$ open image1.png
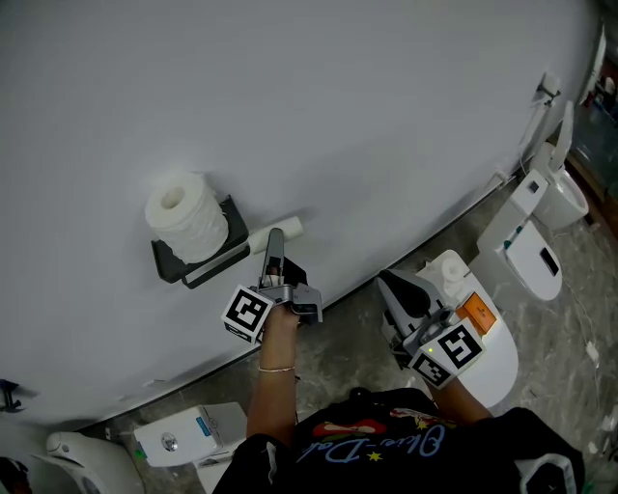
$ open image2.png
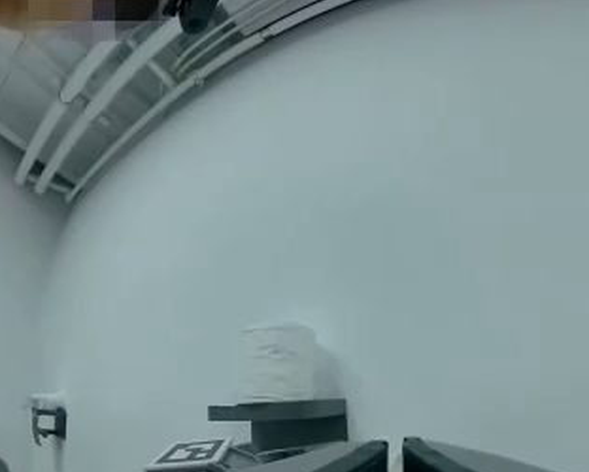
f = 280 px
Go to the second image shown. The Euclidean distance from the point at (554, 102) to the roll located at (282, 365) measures 65.6 centimetres.
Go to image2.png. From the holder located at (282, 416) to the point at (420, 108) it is 61.5 centimetres.
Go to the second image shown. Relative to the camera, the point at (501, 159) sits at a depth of 39.1 centimetres.
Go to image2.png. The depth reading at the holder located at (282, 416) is 28.5 centimetres.
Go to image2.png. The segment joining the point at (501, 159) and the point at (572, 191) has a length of 13.0 centimetres.
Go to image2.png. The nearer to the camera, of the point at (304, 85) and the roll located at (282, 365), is the roll located at (282, 365).
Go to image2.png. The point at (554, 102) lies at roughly 38.9 centimetres from the camera.
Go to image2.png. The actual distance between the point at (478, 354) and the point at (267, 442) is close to 33.2 centimetres.
